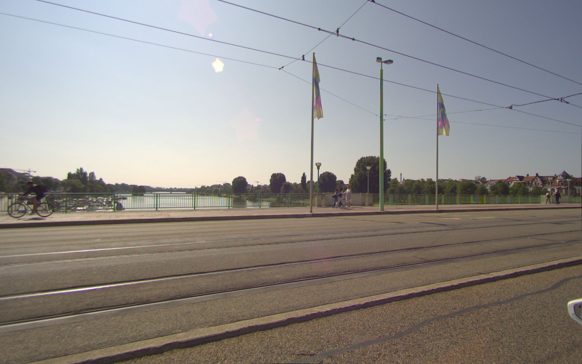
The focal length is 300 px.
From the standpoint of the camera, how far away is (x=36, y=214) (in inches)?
556

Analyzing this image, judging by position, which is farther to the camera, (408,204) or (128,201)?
(408,204)

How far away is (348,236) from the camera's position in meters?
8.68

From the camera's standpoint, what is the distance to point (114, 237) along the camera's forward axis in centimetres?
798

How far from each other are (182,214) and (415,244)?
1166 cm

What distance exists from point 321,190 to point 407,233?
52.8 feet

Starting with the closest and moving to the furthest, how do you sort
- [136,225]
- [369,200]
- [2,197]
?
1. [136,225]
2. [2,197]
3. [369,200]

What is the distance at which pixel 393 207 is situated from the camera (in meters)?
22.0

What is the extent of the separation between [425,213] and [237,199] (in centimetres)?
1285

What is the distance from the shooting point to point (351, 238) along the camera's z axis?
816 cm

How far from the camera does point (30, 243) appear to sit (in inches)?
280

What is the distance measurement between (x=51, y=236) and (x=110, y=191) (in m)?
10.2

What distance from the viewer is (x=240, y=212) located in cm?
1654

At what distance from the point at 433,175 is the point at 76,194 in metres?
25.3

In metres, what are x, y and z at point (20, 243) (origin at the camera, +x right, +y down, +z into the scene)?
(-7.14, 1.48, 7.81)

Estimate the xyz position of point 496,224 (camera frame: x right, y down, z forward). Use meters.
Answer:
(7.89, 1.51, 11.56)

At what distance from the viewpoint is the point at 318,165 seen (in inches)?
985

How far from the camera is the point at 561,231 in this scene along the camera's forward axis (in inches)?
389

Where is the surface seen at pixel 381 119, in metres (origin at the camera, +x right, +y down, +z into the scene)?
(6.49, -4.57, 22.01)

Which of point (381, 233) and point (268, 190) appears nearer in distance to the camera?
point (381, 233)

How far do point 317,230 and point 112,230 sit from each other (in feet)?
23.3

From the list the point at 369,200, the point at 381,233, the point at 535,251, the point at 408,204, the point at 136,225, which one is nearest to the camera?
the point at 535,251

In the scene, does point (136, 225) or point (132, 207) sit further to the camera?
point (132, 207)
